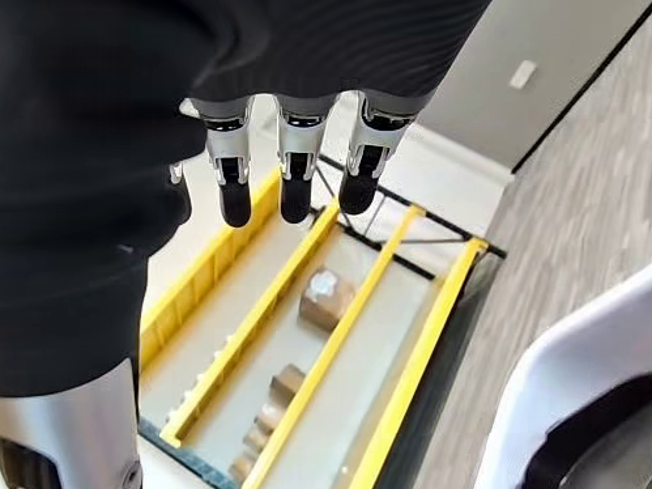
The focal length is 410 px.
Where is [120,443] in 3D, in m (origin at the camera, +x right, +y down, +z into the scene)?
(-0.040, 0.039, 0.074)

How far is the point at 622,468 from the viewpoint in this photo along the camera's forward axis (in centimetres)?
23.5

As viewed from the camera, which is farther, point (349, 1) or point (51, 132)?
point (349, 1)

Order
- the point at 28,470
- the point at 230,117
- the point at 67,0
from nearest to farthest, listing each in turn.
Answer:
the point at 67,0 < the point at 28,470 < the point at 230,117

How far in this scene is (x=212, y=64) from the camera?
0.203ft

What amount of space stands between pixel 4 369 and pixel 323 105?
0.334ft

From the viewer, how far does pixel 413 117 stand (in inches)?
5.08

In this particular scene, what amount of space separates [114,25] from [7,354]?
0.158 ft

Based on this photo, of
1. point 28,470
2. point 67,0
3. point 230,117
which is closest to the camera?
point 67,0

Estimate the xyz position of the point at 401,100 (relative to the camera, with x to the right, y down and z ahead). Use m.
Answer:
(0.018, -0.034, 0.105)

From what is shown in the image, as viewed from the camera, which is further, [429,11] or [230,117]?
[230,117]

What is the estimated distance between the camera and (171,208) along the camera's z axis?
6.6 cm

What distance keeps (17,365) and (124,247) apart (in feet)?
0.08

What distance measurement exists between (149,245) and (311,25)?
0.04m

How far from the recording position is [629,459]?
0.775ft

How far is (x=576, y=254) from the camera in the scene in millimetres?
1413

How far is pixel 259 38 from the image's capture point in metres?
0.07

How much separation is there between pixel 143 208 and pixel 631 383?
11.87 inches

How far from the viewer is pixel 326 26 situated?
2.86 inches

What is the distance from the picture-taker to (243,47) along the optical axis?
67 mm

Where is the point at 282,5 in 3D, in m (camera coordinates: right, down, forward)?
(-0.007, -0.036, 0.067)
